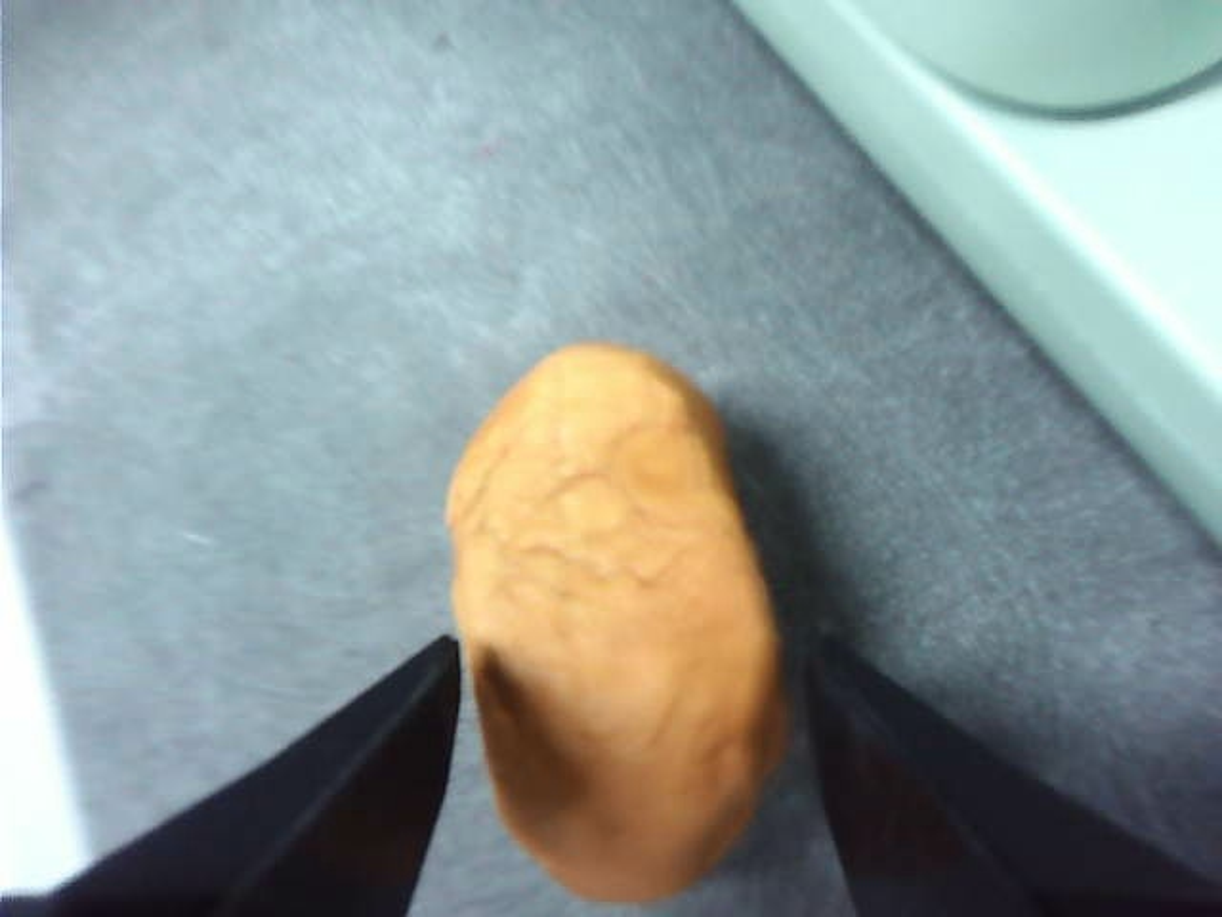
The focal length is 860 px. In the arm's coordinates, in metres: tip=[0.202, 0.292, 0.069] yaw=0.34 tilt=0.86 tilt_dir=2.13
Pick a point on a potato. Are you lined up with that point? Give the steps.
Potato: at (611, 612)
Where the gripper would land if lowered straight down: (633, 662)
Gap right in the image ≈ 0.002 m
Gap up in the image ≈ 0.002 m
Image right, in the arm's axes = (cos(yaw), sin(yaw)) = (cos(0.34), sin(0.34)) = (0.943, 0.333)
Image up, in the arm's axes = (-sin(yaw), cos(yaw)) = (-0.333, 0.943)
Move = gap right × image right + gap up × image up = 0.002 × (0.943, 0.333) + 0.002 × (-0.333, 0.943) = (0.001, 0.003) m
Goal = tip + move = (0.202, 0.292) + (0.001, 0.003) = (0.203, 0.295) m
Length of the move = √(0.001² + 0.003²) = 0.003 m
Lined up (within 0.02 m)? 0.003 < 0.02, so yes
